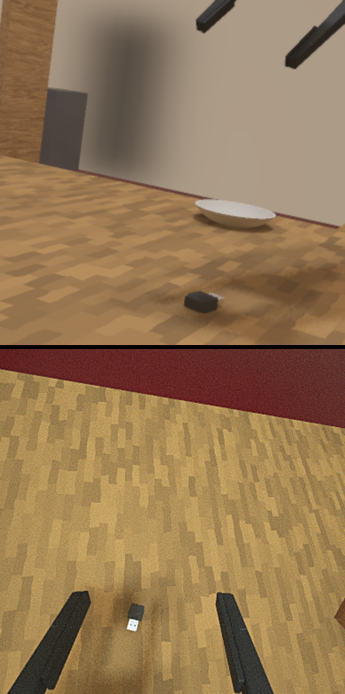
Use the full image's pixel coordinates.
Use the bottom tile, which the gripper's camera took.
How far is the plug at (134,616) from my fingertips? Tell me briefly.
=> Measured at the fingertips, my distance to the plug at (134,616) is 18.4 cm.
